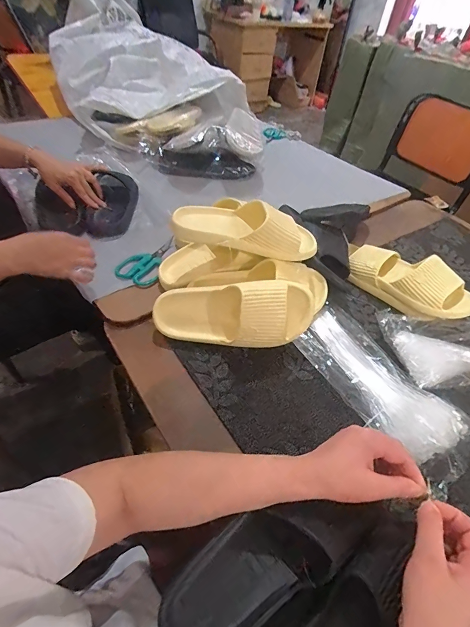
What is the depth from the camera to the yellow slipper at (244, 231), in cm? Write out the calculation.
Opposite edges: (171, 216), (316, 241)
True size across the view ≈ 24.6 cm
Apparent size = √((316 − 171)² + (241 − 216)²) = 147 px
Focal length ≈ 340 px
Distance from the camera = focal length × true size ÷ apparent size = 340 × 24.6 ÷ 147 = 56.9 cm
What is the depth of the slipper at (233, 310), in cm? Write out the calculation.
Opposite edges: (154, 324), (314, 309)
True size across the view ≈ 25.4 cm
Apparent size = √((314 − 154)² + (324 − 309)²) = 161 px
Distance from the camera = focal length × true size ÷ apparent size = 340 × 25.4 ÷ 161 = 53.6 cm
